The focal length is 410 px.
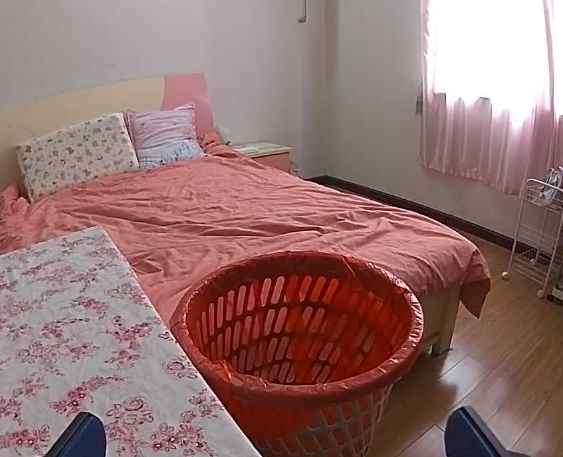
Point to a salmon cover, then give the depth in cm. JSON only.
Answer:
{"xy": [252, 216], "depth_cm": 149.5}

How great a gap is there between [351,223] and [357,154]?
6.583ft

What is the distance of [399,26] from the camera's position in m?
2.63

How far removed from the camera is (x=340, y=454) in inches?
15.83

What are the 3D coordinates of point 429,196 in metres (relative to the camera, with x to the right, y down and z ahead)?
(1.043, -0.254, 2.793)

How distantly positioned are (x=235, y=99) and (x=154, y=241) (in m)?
1.90

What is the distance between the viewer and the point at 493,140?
7.255ft

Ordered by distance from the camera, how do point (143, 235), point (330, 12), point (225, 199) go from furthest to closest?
point (330, 12)
point (225, 199)
point (143, 235)

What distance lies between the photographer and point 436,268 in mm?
1147

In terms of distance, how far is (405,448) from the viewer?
102.5 centimetres

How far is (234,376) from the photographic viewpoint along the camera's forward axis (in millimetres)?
340

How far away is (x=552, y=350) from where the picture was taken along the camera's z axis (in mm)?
1391

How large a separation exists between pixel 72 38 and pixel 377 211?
2.07 meters

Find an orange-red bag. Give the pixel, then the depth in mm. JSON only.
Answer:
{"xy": [299, 324], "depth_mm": 591}

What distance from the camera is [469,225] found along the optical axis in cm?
256.0

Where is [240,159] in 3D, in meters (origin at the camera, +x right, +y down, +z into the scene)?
(-0.233, -0.398, 2.331)

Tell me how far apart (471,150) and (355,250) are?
1.69 metres

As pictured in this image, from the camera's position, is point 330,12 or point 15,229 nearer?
point 15,229

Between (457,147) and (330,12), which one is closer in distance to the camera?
(457,147)

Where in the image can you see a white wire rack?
(542, 227)
